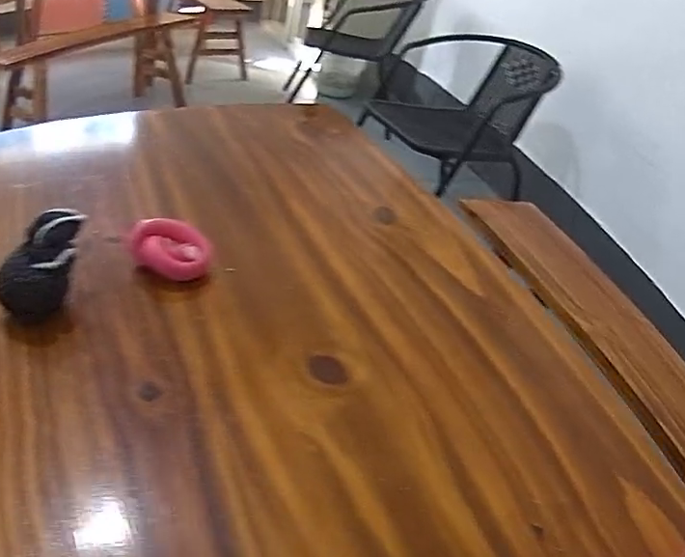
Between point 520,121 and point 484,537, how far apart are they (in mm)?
1815

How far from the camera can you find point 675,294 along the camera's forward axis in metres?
1.645

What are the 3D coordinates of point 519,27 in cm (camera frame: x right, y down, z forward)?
(73.4, -113.2, 234.0)

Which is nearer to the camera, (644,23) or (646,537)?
(646,537)

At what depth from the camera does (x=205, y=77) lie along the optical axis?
10.617 feet

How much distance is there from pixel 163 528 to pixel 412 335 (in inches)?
8.98

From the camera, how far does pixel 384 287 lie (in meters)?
0.469

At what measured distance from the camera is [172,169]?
1.913ft

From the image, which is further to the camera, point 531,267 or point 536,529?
point 531,267

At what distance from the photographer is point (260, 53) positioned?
380.8cm

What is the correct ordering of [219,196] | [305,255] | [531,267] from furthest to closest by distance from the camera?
[531,267] > [219,196] > [305,255]

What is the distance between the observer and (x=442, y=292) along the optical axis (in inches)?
18.85

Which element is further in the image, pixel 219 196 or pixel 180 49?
pixel 180 49

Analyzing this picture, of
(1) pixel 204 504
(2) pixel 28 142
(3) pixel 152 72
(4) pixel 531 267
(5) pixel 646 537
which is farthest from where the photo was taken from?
(3) pixel 152 72

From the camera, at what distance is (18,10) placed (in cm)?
329.2

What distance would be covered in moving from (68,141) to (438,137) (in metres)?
1.403

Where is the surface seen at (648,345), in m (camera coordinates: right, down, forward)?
(0.604, 0.096, 1.065)

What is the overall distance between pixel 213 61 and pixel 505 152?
2.340m

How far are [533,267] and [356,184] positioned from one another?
0.690 m

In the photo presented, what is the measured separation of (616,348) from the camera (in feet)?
3.363

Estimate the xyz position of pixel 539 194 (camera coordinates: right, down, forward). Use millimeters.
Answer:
(768, -368, 2273)

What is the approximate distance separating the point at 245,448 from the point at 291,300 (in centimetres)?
14.1

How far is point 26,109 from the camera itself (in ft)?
7.642
